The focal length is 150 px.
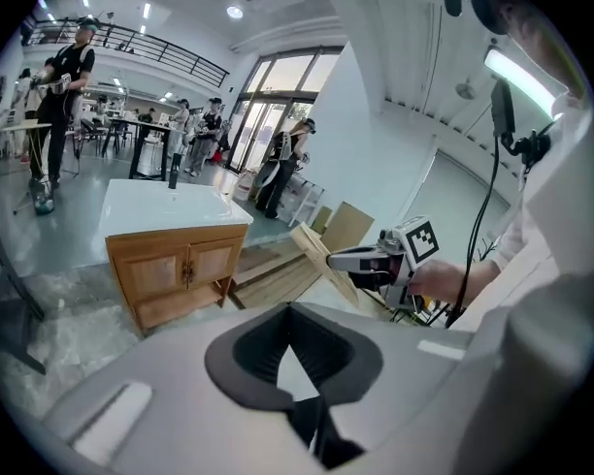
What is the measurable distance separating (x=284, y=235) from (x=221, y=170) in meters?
3.08

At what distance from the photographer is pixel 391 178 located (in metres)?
1.98

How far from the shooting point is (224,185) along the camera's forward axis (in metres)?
2.60

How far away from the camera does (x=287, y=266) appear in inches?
64.39

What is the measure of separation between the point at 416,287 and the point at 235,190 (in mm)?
2553

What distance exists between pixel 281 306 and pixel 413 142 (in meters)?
2.88

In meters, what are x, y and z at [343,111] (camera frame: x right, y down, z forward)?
(0.848, -2.232, 2.061)

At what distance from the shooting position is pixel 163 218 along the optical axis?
1.258 ft

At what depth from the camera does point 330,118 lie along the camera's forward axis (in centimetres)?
218.1

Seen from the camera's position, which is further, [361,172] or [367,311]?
[361,172]

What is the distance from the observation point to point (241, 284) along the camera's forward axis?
41.54 inches

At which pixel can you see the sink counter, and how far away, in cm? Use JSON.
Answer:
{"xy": [166, 202], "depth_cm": 47.8}

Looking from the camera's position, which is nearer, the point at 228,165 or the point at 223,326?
the point at 223,326

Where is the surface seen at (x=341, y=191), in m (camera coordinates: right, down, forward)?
(0.747, -0.774, 2.352)

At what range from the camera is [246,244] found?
1429mm

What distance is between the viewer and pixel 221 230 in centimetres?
57.7

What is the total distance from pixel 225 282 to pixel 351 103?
10.621ft
